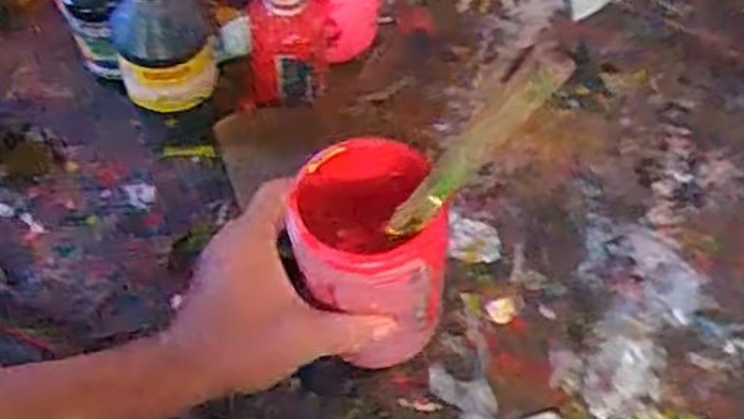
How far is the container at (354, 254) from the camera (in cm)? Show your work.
Endpoints: (366, 137), (366, 368)
Physical size ~ 15.5 cm
Size in the image = 368 - 137 = 231 px
Focal length ~ 880 px
Depth = focal length * physical size / size in the image = 880 * 15.5 / 231 = 59.0 cm
